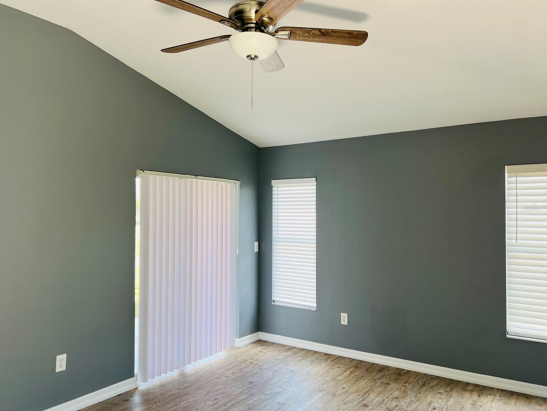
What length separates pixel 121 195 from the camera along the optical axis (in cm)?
344

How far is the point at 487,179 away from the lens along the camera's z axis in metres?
3.58

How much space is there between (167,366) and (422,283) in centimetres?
250

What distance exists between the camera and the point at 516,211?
11.5ft

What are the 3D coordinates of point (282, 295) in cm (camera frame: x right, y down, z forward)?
(11, 106, 481)

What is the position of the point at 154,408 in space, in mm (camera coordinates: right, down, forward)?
(-918, 1560, 3120)

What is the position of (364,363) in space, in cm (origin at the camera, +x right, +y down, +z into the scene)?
(91, 159, 410)

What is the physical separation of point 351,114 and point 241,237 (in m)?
1.88

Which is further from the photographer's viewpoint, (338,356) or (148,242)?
(338,356)

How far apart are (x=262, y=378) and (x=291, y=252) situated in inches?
59.2

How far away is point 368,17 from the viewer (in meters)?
2.38

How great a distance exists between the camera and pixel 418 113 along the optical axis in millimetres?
3602

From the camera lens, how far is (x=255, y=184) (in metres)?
4.96

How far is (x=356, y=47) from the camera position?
2741 millimetres

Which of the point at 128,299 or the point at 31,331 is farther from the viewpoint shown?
the point at 128,299

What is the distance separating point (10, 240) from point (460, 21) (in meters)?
3.14

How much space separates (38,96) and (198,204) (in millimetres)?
1689

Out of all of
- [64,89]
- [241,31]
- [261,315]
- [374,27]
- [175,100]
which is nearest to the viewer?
[241,31]

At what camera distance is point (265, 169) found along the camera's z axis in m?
4.99

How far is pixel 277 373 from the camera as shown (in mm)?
3835

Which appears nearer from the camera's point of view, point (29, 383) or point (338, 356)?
point (29, 383)

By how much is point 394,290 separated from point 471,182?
126 centimetres

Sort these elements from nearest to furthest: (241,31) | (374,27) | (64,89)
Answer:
1. (241,31)
2. (374,27)
3. (64,89)
